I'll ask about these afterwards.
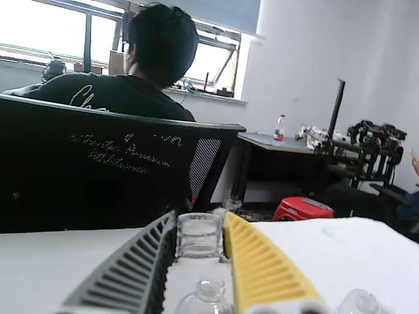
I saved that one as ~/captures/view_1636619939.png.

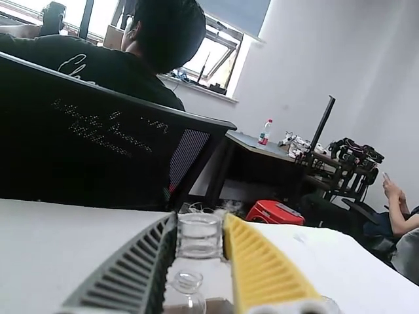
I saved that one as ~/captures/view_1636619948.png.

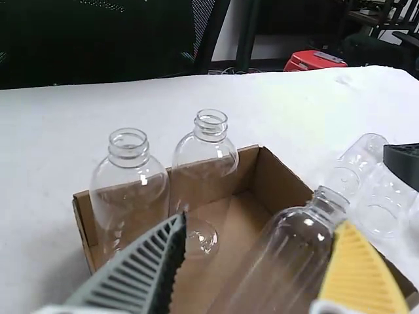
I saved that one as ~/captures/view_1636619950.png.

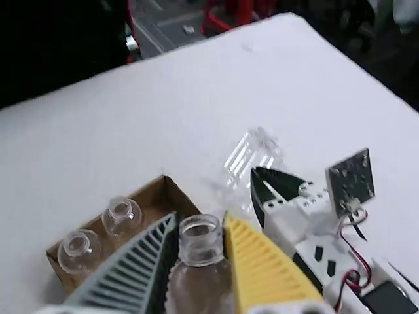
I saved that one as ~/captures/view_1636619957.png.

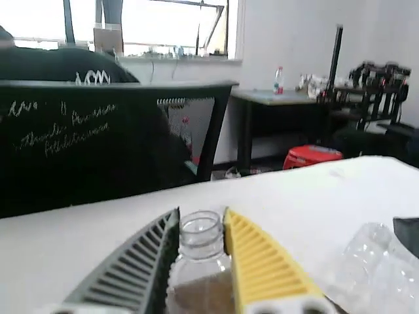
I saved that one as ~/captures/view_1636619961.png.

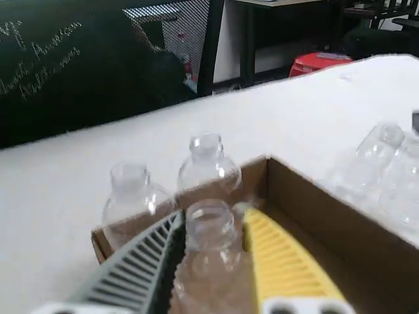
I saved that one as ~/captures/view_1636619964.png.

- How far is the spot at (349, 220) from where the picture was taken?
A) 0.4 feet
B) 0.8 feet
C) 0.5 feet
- B) 0.8 feet
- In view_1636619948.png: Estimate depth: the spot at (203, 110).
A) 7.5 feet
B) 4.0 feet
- A) 7.5 feet
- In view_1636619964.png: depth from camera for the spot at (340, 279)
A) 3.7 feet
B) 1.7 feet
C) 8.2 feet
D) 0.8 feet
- D) 0.8 feet
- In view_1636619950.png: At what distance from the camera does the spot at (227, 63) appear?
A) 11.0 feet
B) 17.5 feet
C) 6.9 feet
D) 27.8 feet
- C) 6.9 feet
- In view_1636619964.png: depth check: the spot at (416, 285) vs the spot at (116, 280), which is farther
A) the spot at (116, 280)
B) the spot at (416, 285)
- B) the spot at (416, 285)
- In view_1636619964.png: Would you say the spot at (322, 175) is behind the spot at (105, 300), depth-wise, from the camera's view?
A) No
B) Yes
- B) Yes
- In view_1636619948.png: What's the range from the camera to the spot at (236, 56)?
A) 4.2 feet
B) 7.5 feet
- B) 7.5 feet
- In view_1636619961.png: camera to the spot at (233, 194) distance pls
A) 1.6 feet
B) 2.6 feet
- A) 1.6 feet
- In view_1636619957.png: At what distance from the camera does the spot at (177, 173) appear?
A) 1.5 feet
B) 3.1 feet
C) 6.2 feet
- A) 1.5 feet
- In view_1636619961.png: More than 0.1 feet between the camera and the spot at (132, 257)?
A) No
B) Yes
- B) Yes
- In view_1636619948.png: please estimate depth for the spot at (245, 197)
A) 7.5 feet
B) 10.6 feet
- A) 7.5 feet
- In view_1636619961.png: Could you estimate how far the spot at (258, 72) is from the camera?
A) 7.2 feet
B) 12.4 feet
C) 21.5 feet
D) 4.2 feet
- A) 7.2 feet
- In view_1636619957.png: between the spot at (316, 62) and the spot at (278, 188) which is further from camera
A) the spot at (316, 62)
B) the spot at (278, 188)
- A) the spot at (316, 62)
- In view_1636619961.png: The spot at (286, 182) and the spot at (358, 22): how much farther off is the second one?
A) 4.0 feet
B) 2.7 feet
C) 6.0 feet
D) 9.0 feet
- C) 6.0 feet
